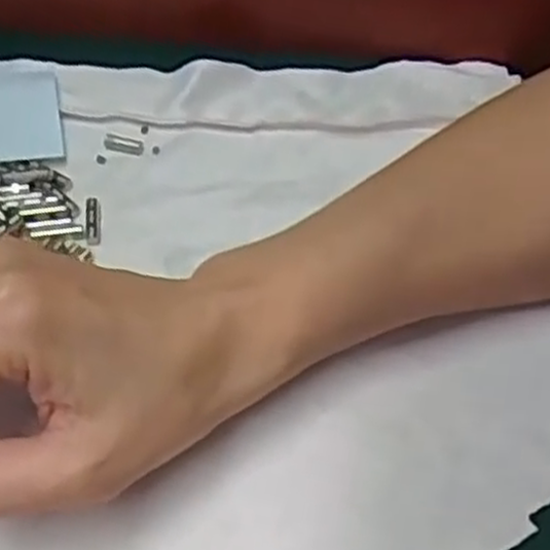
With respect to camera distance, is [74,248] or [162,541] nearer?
[162,541]

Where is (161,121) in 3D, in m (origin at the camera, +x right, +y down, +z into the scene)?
(-0.048, -0.063, 0.346)

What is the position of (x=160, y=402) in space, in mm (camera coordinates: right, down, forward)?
(-30, 34, 212)

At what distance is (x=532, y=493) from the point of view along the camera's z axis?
0.245 meters

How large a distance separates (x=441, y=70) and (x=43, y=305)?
0.233 m

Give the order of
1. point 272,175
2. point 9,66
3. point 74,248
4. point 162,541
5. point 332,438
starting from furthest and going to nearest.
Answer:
point 9,66 → point 272,175 → point 74,248 → point 332,438 → point 162,541

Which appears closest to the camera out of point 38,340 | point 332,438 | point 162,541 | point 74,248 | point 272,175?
point 38,340

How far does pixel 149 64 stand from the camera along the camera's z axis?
0.370 m

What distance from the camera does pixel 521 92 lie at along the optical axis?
299mm

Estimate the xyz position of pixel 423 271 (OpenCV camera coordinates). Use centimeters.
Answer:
(4.3, 0.0, 25.1)

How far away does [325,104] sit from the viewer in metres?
0.351

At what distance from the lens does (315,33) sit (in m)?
0.393

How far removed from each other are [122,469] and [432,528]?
0.313ft

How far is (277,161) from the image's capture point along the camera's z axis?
333 millimetres

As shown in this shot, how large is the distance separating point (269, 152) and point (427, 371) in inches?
4.51

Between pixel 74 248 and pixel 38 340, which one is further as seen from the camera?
pixel 74 248

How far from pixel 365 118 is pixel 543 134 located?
0.262 ft

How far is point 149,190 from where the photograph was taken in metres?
0.322

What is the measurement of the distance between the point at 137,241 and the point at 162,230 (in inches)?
0.43

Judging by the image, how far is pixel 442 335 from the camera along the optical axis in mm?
280

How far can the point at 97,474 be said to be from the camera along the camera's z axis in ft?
0.658

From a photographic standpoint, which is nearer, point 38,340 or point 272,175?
point 38,340

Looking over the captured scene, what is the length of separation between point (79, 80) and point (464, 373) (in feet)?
0.679
